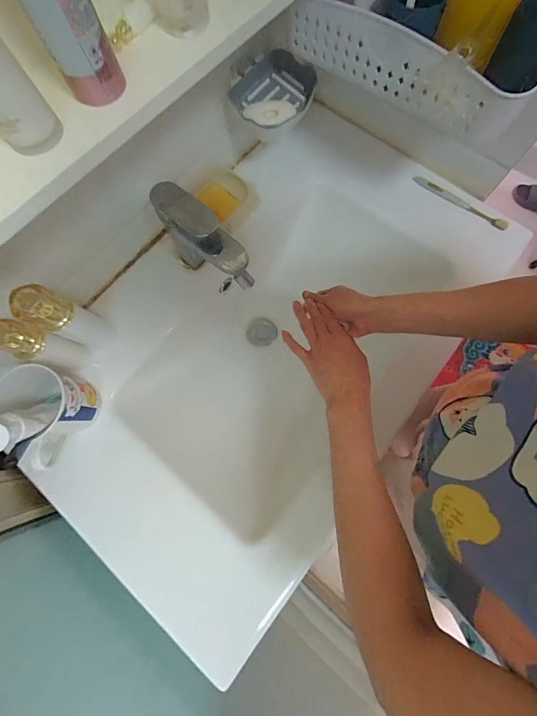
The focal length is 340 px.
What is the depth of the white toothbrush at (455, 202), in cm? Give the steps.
Edge pixels: (413, 178), (507, 227)
Real span parallel to the image plane ≈ 19.7 cm
Apparent span = sqrt((507 - 413)^2 + (227 - 178)^2) = 106 px
Distance = focal length * real span / apparent span = 340 * 19.7 / 106 = 63.2 cm
